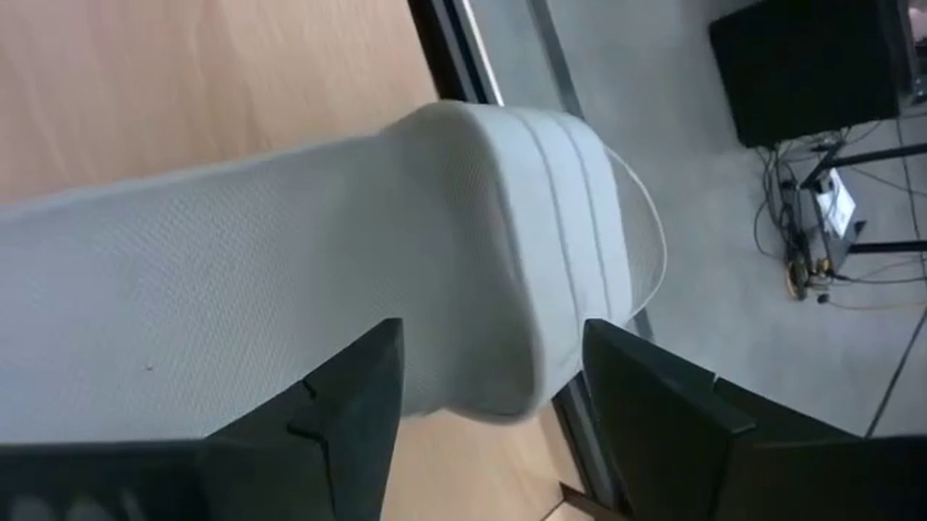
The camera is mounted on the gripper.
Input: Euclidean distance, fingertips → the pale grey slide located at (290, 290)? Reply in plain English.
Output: That's about 6.6 cm.
